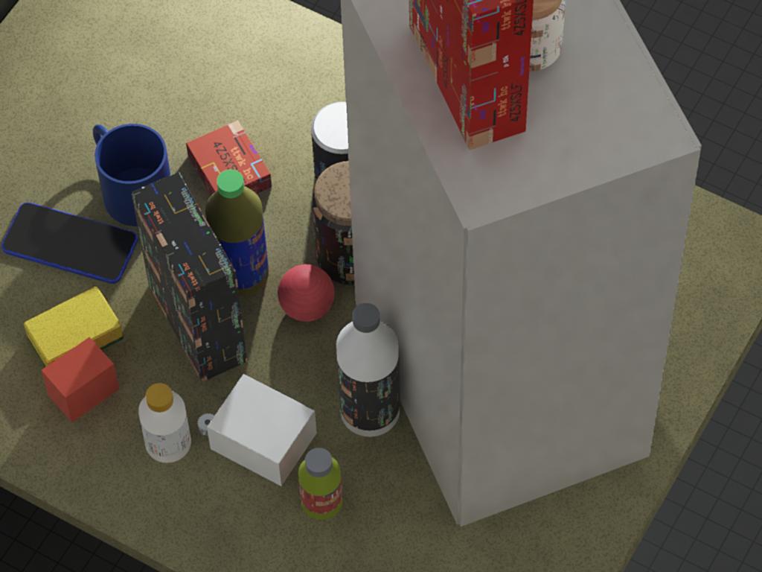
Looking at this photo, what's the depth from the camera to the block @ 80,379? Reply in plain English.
The block @ 80,379 sits about 285 centimeters away.

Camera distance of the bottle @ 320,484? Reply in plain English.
It's roughly 276 centimeters from the lens.

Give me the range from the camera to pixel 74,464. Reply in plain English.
Somewhere near 286 centimeters.

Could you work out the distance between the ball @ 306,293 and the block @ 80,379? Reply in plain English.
About 28 centimeters, straight-line.

